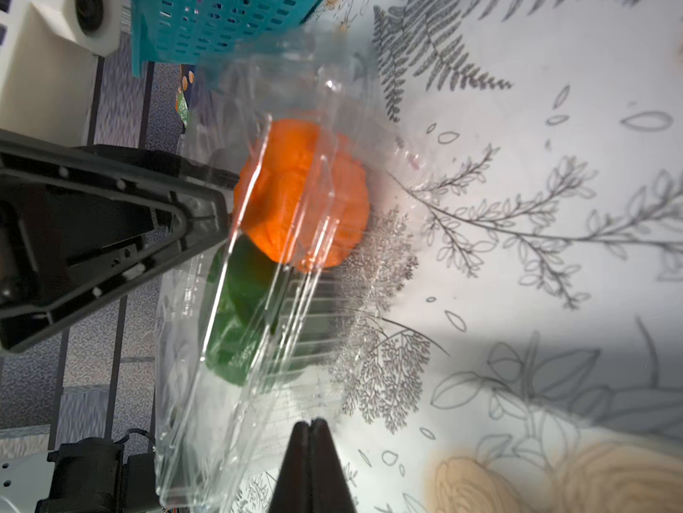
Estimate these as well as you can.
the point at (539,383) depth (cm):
9
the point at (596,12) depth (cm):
9
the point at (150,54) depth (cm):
23
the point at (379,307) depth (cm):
14
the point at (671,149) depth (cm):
7
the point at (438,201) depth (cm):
12
